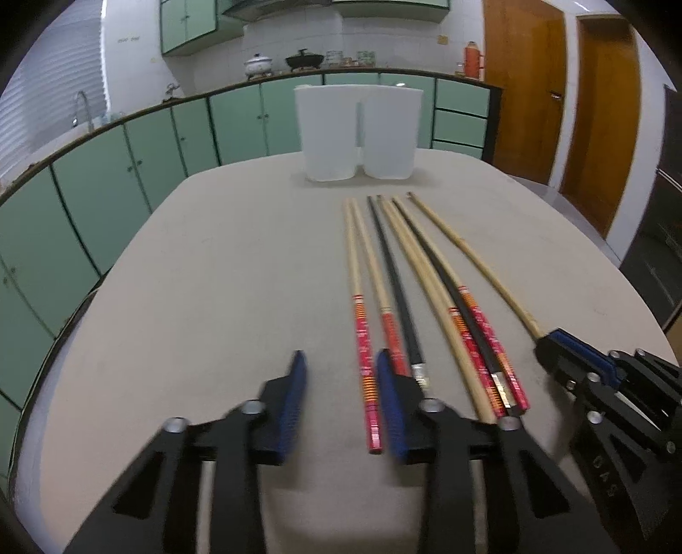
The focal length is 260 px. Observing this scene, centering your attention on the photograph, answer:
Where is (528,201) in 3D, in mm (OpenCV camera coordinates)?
(262, -124, 280)

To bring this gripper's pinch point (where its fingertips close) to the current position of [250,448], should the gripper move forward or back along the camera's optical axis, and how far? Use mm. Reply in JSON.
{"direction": "back", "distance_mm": 69}

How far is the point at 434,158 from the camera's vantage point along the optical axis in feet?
1.29

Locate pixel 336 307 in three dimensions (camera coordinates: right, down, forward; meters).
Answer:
(-0.003, 0.010, 0.157)

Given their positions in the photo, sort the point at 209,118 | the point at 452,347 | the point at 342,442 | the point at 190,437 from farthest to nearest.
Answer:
the point at 209,118 → the point at 452,347 → the point at 342,442 → the point at 190,437

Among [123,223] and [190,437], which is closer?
[190,437]

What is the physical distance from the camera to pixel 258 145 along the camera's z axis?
171.5 centimetres

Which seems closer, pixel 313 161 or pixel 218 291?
pixel 218 291

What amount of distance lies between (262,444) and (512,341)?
142 mm

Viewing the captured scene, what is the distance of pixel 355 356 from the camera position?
13.2 centimetres

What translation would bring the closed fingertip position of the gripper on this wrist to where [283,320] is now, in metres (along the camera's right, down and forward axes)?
(-0.034, -0.017, 0.020)

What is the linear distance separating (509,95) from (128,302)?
2.67 metres

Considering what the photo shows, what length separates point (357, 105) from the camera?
24.2 cm

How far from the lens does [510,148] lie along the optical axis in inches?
69.81

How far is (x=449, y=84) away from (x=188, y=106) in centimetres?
178.1

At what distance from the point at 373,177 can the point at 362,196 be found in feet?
0.21

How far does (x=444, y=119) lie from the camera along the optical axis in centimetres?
136.1

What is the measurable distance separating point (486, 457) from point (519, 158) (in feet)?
8.97

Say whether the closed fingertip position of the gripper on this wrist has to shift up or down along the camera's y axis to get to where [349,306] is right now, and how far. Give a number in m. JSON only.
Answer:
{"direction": "up", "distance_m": 0.025}

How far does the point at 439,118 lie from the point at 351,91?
160.2 cm

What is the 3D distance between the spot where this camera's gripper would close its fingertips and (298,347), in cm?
2.4

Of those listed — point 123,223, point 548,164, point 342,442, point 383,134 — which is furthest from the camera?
point 548,164

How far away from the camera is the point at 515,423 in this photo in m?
0.06

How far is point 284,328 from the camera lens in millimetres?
146

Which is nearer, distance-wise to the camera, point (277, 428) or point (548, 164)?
point (277, 428)

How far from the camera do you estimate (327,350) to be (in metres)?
0.14

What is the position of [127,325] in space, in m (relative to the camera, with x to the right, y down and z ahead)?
(-0.162, 0.026, 0.148)
